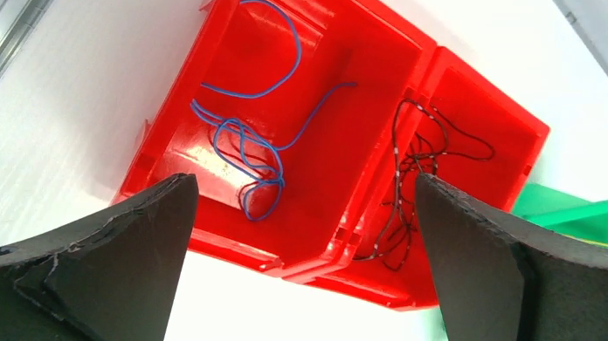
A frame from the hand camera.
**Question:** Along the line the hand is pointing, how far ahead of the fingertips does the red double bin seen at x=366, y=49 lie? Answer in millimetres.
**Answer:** approximately 125 mm

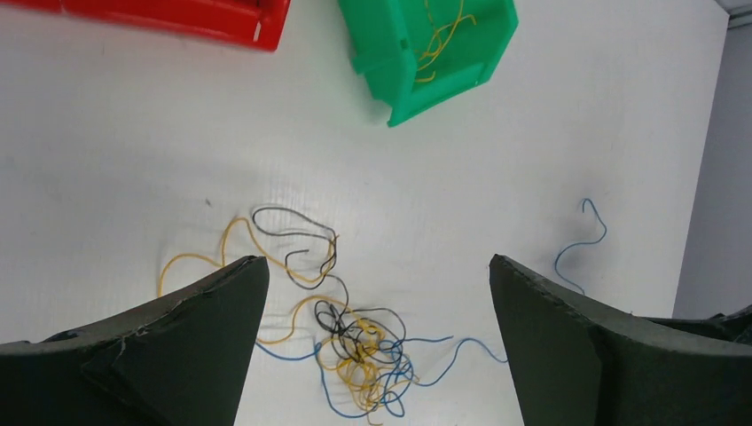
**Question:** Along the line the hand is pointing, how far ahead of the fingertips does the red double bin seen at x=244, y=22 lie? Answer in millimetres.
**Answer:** approximately 173 mm

